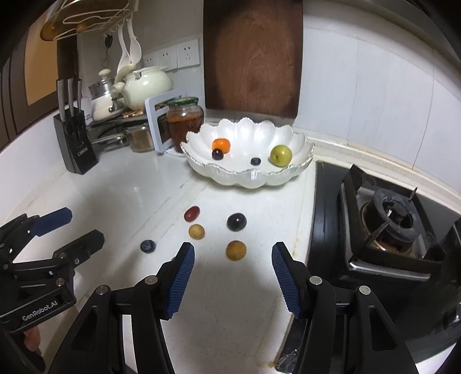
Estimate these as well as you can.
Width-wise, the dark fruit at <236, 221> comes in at 30 mm.
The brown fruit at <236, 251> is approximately 25 mm in width.
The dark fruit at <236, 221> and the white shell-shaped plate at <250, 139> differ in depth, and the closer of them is the dark fruit.
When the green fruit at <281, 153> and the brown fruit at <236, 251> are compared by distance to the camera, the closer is the brown fruit.
